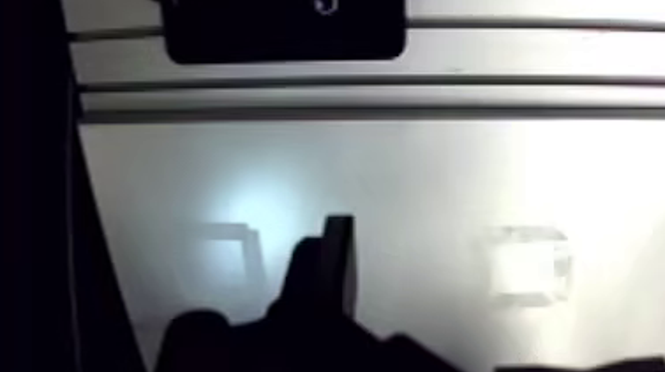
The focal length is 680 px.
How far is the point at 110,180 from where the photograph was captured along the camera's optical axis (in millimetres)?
631

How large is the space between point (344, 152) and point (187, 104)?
147 millimetres

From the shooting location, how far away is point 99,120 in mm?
604

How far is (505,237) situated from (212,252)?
283 mm

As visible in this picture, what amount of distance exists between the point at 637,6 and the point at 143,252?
521 mm

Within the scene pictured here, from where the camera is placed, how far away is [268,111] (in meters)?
0.59

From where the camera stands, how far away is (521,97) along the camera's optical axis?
556 millimetres

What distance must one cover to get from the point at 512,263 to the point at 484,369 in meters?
0.15

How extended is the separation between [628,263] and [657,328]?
0.338ft

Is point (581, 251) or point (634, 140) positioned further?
point (581, 251)

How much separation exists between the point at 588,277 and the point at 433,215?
0.565 ft

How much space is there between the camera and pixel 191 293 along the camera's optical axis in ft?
2.27

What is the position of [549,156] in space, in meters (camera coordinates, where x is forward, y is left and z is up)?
(0.570, -0.189, 0.025)

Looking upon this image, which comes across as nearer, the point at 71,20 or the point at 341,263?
the point at 341,263

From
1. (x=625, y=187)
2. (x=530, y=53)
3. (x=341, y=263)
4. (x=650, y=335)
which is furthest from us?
(x=650, y=335)

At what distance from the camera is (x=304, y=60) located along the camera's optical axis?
0.55 m

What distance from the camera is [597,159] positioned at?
0.57m

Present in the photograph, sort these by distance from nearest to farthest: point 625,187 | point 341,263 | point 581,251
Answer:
point 341,263 → point 625,187 → point 581,251

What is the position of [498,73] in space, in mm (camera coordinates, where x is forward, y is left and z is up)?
(548, -138, 94)

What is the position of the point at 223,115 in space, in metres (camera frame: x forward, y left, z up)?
(0.592, 0.097, 0.062)

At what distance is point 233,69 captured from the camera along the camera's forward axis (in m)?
0.57

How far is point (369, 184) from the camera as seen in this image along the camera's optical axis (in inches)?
23.72

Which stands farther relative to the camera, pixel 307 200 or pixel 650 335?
pixel 650 335
